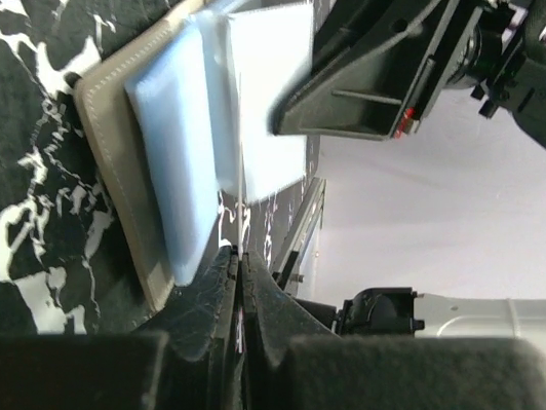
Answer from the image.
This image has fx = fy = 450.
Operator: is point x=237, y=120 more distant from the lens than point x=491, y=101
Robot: No
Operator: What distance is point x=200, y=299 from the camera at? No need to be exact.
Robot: Around 96 mm
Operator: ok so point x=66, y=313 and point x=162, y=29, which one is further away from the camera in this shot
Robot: Point x=162, y=29
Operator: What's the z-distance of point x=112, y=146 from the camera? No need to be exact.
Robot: Around 138 mm
